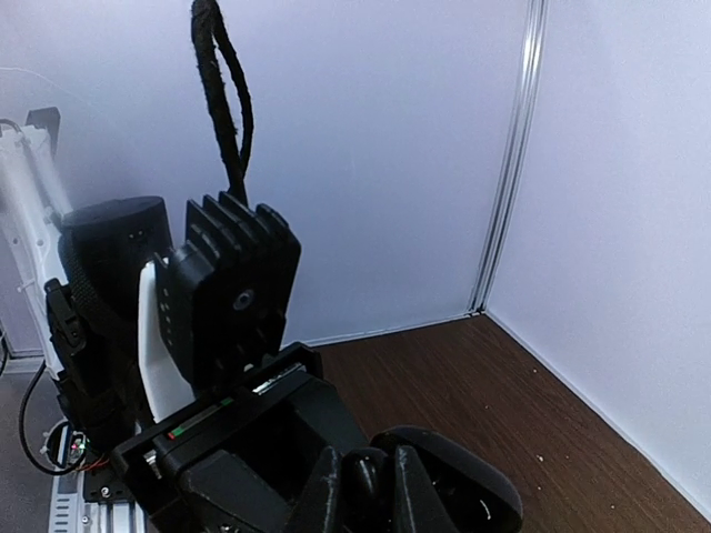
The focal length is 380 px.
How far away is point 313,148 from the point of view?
22.54 inches

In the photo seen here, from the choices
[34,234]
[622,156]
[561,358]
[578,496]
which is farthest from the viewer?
[561,358]

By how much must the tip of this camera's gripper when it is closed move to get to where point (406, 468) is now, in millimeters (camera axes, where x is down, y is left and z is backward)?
(-7, -9, 13)

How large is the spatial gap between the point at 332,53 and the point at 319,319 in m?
0.475

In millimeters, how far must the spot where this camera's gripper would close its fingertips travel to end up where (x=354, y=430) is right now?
34

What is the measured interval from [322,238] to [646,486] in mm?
688

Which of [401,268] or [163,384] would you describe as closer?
[163,384]

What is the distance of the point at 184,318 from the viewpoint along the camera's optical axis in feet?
0.276

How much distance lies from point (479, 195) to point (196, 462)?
0.748 meters

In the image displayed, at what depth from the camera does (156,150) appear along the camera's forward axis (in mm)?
470

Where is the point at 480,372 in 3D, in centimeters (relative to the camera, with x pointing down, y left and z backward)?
(19.6, -21.7, -64.1)

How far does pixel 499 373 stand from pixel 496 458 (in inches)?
7.86

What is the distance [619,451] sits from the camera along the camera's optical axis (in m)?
0.464

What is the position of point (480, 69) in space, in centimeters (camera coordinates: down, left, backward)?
(-37.1, -22.8, -62.7)

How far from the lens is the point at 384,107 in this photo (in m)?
0.589

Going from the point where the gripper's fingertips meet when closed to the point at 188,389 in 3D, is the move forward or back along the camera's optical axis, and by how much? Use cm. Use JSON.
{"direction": "forward", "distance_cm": 3.3}

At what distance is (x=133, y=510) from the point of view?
319 mm

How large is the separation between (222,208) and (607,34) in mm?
729

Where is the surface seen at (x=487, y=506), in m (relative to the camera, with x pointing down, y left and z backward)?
(0.069, -0.036, -0.088)

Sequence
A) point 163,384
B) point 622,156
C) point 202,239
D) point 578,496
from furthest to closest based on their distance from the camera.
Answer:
point 622,156, point 578,496, point 163,384, point 202,239

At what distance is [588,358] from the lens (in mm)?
600

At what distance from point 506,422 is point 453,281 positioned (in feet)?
1.200

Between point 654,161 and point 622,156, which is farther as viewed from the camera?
point 622,156

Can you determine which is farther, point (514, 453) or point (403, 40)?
point (403, 40)

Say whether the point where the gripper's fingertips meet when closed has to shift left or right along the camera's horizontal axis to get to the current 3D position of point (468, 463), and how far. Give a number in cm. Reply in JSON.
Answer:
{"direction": "right", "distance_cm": 3.0}

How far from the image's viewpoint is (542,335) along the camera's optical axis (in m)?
0.706

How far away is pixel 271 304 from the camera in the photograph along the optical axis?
0.341 ft
